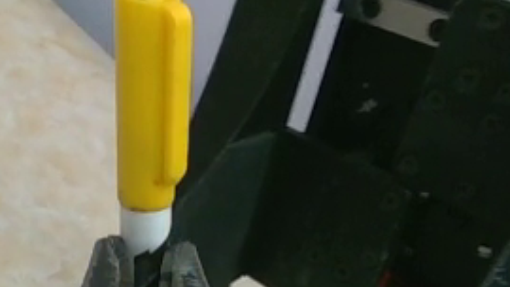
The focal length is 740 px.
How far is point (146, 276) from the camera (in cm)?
12.4
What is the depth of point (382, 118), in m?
0.206
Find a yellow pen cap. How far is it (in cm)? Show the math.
Position in the image: (152, 21)
Opposite edges: (118, 94), (189, 93)
Size in the image = √((189 - 118)² + (94 - 93)²) = 71 px
True size ≈ 1.3 cm
Distance = focal length × true size / size in the image = 740 × 1.3 / 71 = 13.5 cm
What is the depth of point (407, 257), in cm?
20.7
